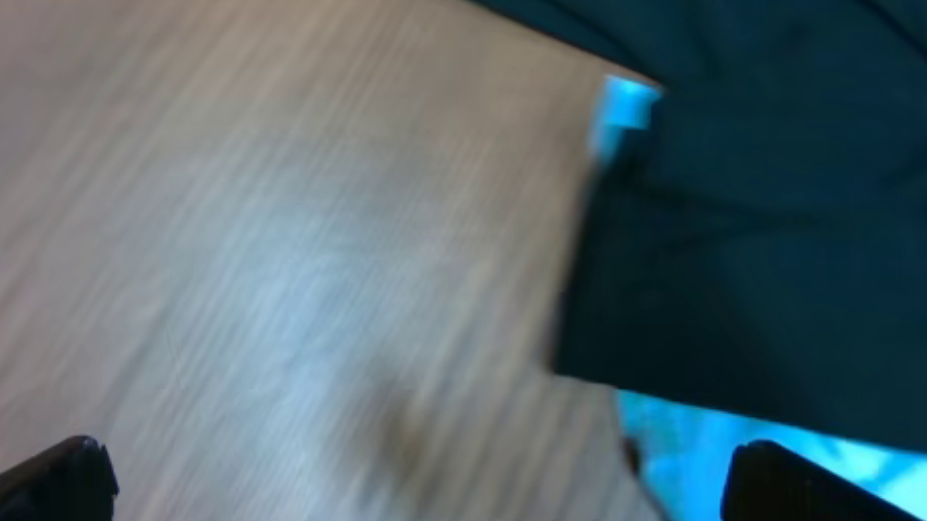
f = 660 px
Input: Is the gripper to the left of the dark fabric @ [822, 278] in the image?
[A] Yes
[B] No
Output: [A]
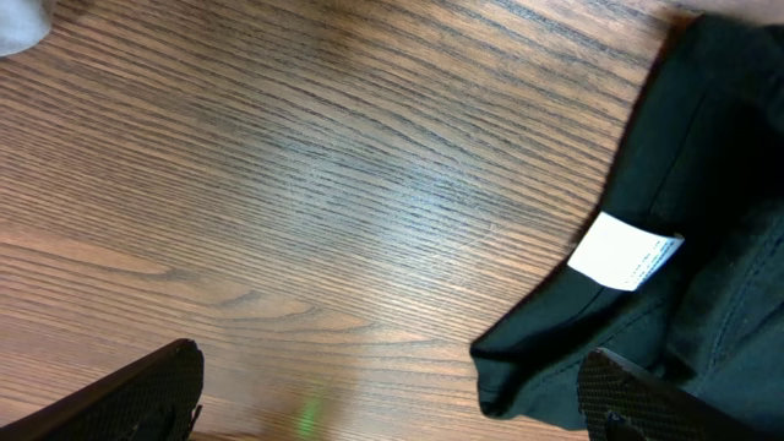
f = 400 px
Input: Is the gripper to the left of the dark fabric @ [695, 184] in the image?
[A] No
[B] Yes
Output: [B]
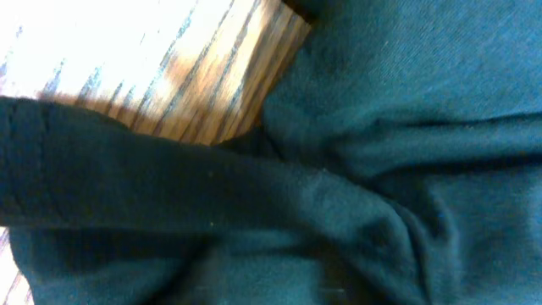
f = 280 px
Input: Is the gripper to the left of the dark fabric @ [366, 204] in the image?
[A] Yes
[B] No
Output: [A]
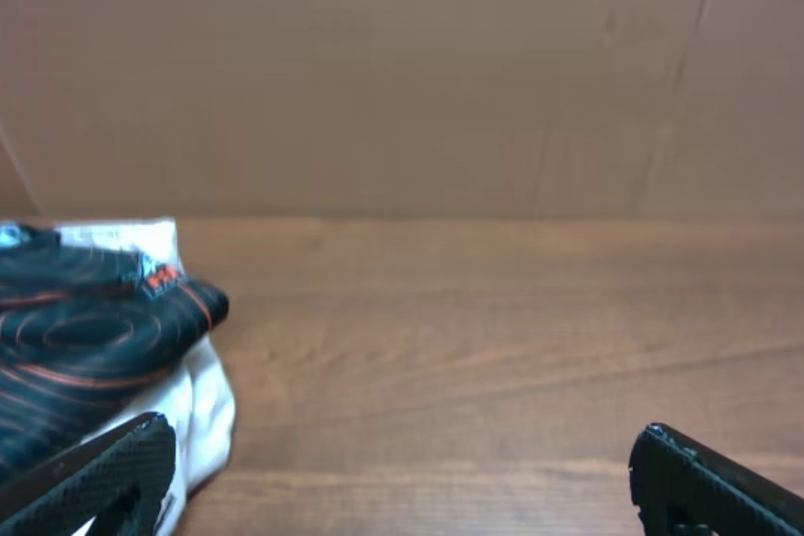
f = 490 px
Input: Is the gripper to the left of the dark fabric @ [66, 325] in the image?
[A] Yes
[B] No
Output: [B]
